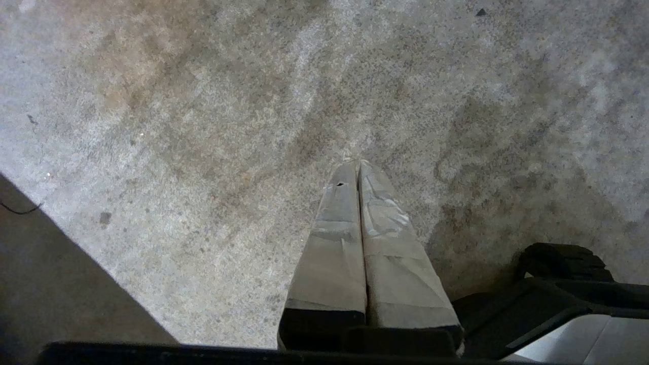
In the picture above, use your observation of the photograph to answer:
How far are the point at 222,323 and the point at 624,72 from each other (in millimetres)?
767

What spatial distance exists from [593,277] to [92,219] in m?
0.76

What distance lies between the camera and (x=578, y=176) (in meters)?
0.52

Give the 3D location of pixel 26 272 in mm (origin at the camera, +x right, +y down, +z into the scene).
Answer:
(-521, 148, 575)

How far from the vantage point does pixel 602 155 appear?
516 mm

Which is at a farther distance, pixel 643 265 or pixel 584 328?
pixel 643 265

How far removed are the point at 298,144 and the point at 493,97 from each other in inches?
12.34

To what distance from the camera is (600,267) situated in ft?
1.44

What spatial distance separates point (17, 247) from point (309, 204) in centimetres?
51.3

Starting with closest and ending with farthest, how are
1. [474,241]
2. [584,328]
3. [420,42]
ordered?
[584,328] < [420,42] < [474,241]

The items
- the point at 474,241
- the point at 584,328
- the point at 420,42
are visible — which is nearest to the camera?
the point at 584,328

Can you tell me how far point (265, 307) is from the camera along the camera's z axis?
568 mm

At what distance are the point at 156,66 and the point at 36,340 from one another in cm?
53.7

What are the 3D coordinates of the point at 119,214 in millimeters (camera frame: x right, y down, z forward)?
(-344, 43, 552)

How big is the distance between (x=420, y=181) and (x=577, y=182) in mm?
253

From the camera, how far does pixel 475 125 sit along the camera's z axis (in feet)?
1.69

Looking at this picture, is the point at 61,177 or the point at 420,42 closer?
the point at 420,42

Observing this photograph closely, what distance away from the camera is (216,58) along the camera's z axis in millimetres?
510

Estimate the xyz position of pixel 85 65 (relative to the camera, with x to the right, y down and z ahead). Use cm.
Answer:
(-37.7, -19.7, 51.8)

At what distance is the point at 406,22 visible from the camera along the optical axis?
49.5cm

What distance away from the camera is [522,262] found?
0.53 meters

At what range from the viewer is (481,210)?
21.07 inches

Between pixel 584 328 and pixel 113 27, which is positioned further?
pixel 113 27
